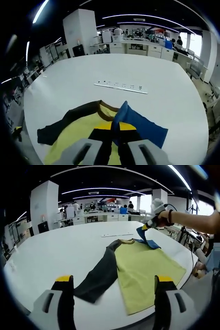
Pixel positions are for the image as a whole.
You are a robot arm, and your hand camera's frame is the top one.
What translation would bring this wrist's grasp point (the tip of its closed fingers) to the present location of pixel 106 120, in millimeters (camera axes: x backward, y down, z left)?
(-106, 60, 37)

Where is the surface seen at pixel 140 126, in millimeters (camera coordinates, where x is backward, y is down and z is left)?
(-183, 112, -78)

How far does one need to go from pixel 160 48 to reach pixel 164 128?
208.5 cm

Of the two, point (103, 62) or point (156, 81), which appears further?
point (103, 62)

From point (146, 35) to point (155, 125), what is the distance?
18.463 ft

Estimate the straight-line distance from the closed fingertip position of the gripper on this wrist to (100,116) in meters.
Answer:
0.144

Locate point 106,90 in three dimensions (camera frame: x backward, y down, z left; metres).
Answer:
(-0.361, 0.012, 0.034)

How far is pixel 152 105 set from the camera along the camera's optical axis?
0.264 metres

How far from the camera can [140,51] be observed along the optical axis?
3.321m

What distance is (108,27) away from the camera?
400.9 cm

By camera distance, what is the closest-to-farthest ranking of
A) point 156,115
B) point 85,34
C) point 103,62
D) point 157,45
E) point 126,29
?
point 156,115 → point 103,62 → point 157,45 → point 85,34 → point 126,29

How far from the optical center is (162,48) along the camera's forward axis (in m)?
1.426

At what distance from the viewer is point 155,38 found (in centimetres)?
356.1

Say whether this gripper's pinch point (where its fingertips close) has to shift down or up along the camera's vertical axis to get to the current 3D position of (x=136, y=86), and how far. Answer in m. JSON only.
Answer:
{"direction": "up", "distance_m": 0.061}

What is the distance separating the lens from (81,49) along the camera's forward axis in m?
2.093

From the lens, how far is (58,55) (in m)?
4.257

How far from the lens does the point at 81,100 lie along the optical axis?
1.067 ft

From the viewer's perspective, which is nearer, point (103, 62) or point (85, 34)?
point (103, 62)

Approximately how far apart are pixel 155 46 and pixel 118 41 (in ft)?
3.523

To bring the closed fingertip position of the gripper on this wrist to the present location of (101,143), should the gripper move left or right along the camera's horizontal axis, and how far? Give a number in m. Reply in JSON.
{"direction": "left", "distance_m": 0.023}

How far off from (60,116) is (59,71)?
2.153 feet

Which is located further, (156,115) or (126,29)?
(126,29)

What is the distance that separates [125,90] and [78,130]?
26.9cm

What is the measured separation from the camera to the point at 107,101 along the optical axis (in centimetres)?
30.9

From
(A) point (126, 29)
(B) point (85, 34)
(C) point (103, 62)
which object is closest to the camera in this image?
(C) point (103, 62)

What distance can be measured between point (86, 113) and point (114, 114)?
10.9cm

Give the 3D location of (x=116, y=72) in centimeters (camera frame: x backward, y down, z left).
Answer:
(-47.1, -10.0, -2.1)
